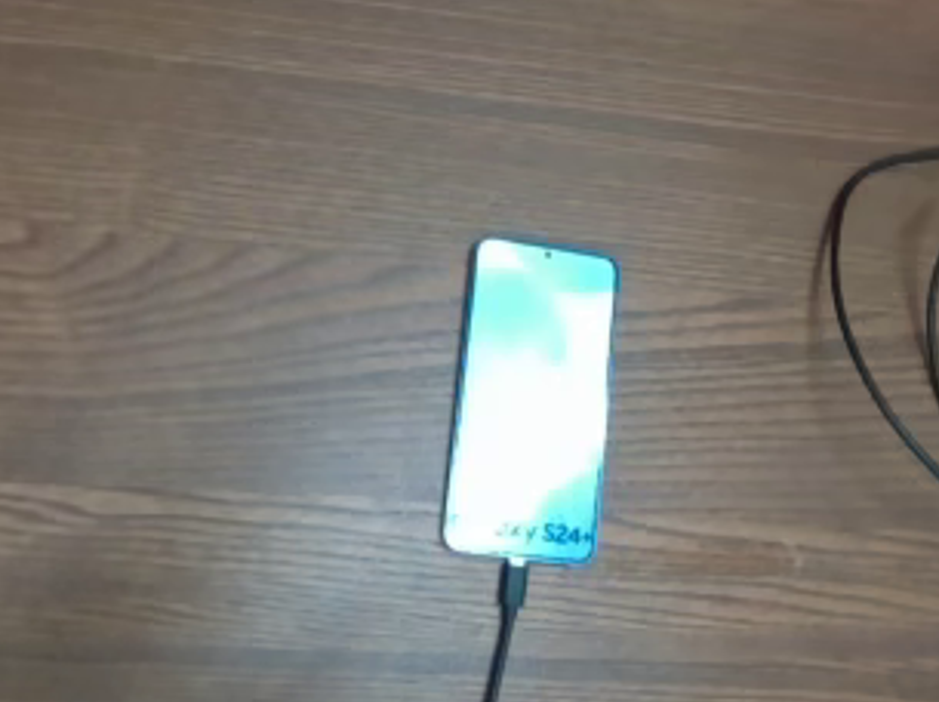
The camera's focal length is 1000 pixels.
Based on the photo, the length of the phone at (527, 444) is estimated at 16 cm.
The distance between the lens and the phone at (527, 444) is 49 cm.
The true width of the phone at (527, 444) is 7 cm.
